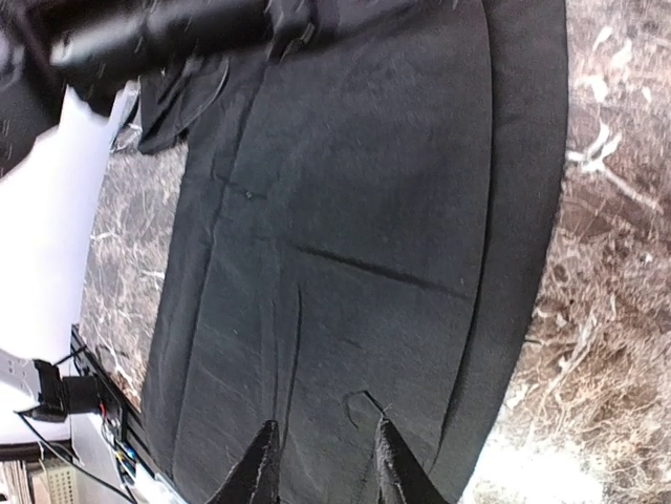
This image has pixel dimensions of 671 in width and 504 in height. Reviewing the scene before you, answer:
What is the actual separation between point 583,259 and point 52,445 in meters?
0.919

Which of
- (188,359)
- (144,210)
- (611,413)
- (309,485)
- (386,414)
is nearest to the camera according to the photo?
(611,413)

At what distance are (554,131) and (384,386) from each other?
182 mm

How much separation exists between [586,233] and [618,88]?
0.092 meters

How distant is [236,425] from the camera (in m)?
0.278

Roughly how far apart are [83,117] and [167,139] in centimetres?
30.4

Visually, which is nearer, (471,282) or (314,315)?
(471,282)

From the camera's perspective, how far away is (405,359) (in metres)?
0.201

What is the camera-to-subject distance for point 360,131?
24.4 centimetres

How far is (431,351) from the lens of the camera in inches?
7.62

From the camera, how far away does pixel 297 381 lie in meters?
0.246

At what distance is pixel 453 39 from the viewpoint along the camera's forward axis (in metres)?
0.208

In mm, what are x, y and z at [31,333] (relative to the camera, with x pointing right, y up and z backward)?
(-580, -159, -530)

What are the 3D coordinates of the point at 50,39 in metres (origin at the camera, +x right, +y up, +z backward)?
(-0.126, 0.097, -0.110)

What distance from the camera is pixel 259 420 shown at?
0.866ft

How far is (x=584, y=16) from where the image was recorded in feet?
0.513

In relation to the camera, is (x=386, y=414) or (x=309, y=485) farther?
(x=309, y=485)

